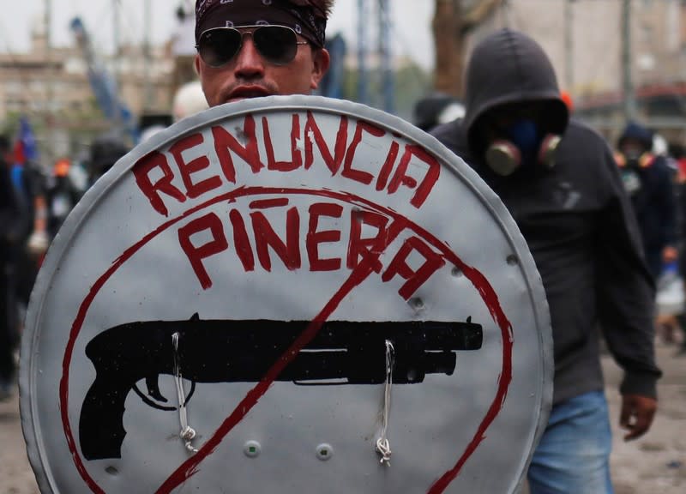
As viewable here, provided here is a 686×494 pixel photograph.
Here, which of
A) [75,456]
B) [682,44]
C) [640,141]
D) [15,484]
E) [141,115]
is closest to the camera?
[75,456]

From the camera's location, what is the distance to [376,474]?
1461 millimetres

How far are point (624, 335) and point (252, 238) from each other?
5.45 ft

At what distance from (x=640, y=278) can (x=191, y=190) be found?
1691mm

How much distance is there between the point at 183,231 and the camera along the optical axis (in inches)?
56.9

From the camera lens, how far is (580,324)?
9.16ft

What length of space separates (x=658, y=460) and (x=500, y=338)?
4747 millimetres

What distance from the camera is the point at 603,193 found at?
283 centimetres

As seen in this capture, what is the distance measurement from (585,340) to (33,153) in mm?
14010

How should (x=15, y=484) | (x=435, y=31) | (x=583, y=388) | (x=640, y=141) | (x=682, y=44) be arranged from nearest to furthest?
(x=583, y=388) < (x=15, y=484) < (x=640, y=141) < (x=435, y=31) < (x=682, y=44)

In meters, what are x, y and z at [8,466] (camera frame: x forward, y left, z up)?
(5.70, 1.71, -1.12)

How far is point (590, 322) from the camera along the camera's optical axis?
2844 millimetres

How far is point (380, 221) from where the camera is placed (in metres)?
1.46

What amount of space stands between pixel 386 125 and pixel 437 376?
340 millimetres

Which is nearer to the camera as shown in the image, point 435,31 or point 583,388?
point 583,388

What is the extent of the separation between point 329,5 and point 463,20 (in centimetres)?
1416

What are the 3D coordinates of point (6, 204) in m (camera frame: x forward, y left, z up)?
(7.83, 2.37, 0.30)

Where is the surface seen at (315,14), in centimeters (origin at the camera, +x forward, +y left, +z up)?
(190, 5, 40)

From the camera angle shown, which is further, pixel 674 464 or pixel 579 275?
pixel 674 464

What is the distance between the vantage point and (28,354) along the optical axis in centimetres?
143

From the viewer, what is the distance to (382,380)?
4.82 feet

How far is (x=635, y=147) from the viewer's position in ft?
31.0
